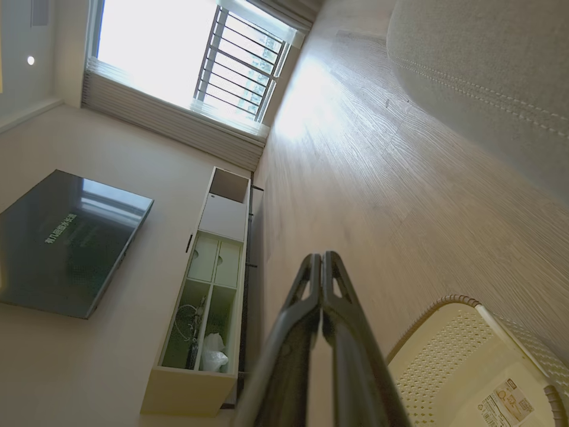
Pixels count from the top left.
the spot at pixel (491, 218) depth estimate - 0.5m.
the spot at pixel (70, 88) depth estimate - 3.2m.
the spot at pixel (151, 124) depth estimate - 3.4m.
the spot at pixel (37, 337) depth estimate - 1.5m.
